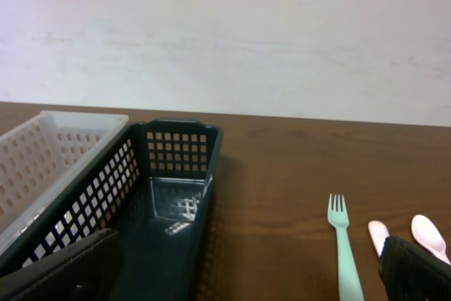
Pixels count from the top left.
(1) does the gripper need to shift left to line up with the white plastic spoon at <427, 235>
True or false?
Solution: false
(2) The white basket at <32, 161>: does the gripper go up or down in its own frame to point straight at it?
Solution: down
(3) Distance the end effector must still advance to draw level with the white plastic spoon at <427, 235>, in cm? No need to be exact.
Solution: ~18 centimeters
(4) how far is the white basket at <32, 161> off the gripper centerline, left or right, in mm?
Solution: 273 millimeters left
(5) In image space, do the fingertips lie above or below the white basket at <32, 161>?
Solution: below
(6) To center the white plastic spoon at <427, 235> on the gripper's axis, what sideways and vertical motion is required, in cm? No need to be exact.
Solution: 20 centimeters right; 15 centimeters down
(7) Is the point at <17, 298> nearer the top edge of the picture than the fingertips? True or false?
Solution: false
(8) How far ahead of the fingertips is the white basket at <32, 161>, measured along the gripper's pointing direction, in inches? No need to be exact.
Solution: ~9 inches
